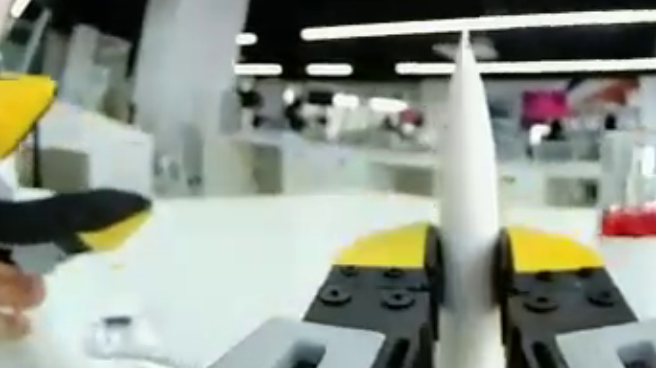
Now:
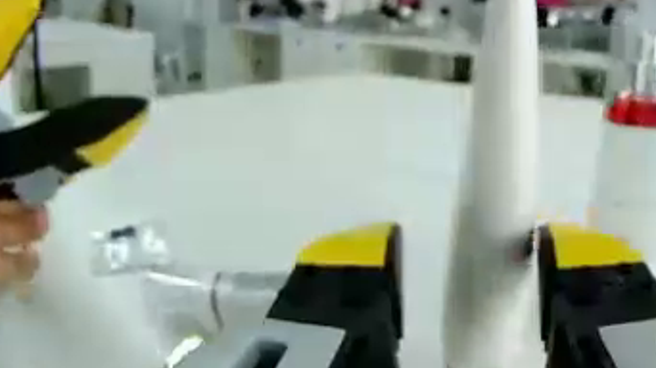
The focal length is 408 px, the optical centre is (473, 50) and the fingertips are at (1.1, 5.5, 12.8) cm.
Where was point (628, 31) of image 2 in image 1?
[616, 144]
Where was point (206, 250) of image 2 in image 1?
[202, 347]
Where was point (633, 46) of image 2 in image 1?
[623, 160]
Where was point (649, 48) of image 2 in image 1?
[636, 161]
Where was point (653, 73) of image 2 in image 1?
[641, 185]
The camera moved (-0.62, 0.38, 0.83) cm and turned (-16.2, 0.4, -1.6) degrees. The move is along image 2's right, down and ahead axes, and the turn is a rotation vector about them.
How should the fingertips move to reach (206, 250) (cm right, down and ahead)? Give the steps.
In image 1: (202, 347)
Lens distortion: too large to triangulate
Depth by eye ≈ 20.5 cm
Right of the camera ≈ -17.9 cm
Down from the camera ≈ 13.4 cm
From the fingertips = (right, down, depth) - fingertips = (-17.9, 13.4, 20.5) - (1.1, 5.5, 12.8) = (-19.0, 7.9, 7.7) cm
Is that point where the fingertips would close? no
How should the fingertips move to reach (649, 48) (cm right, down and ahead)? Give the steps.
In image 1: (636, 161)
Lens distortion: large, but it mostly cancels out here
With the camera's turn undone = (636, 161) rotated by (16.2, -0.4, 1.6) degrees = (625, 47)
Disparity in x = 625 - 649 = -24 px
Pixels from centre = 625 - 473 = 152 px
Depth = (focal length * move right - pixels from centre * move ahead) / disparity = (408 * (-0.62) - 152 * 0.83) / (-24) = (-252.96 - 126.16) / (-24) = -379.12 / (-24) = 15.8 cm
Right of the camera ≈ 7.3 cm
Down from the camera ≈ -0.1 cm
From the fingertips = (right, down, depth) - fingertips = (7.3, -0.1, 15.8) - (1.1, 5.5, 12.8) = (6.2, -5.6, 3.0) cm
Is that point where the fingertips would close? no
